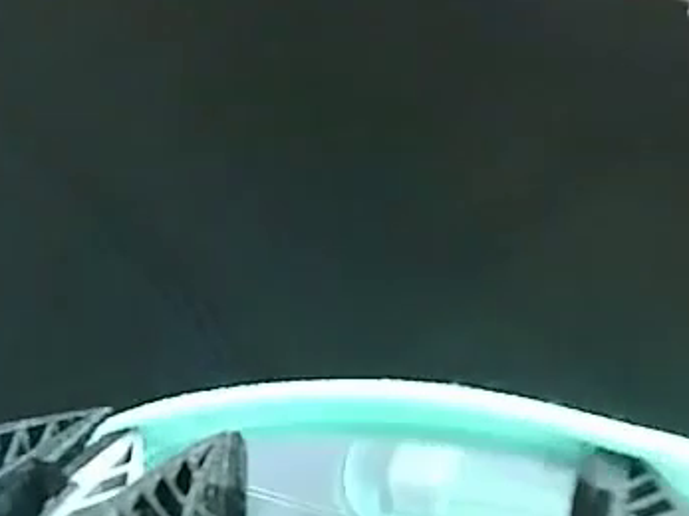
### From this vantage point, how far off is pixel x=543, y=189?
Approx. 39.9 centimetres.

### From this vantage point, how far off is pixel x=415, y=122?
Approx. 43.0 centimetres.

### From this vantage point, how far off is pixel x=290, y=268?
Approx. 39.2 centimetres.

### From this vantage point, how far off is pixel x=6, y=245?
Approx. 41.7 centimetres.

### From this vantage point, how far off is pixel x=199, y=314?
Approx. 38.4 centimetres.

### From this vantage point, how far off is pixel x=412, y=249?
Approx. 38.9 centimetres.

